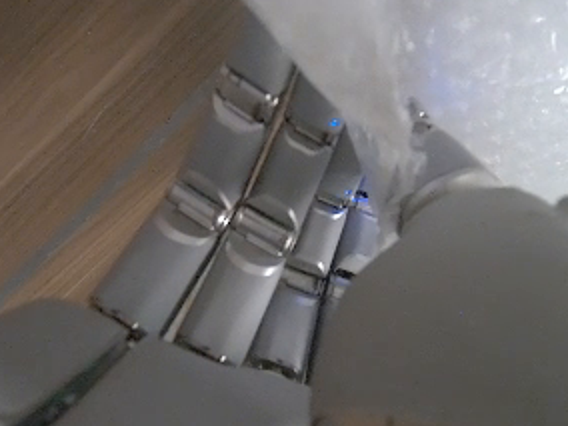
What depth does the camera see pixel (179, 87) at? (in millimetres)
Around 373 mm.
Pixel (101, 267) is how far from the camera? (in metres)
Somewhere near 0.494 m.
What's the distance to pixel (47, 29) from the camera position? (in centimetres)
26.6 cm.
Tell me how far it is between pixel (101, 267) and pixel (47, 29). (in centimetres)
I'd say 28.1 cm.
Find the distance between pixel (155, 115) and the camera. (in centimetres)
Looks like 37.7 cm.
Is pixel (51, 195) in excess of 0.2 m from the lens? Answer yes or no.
yes
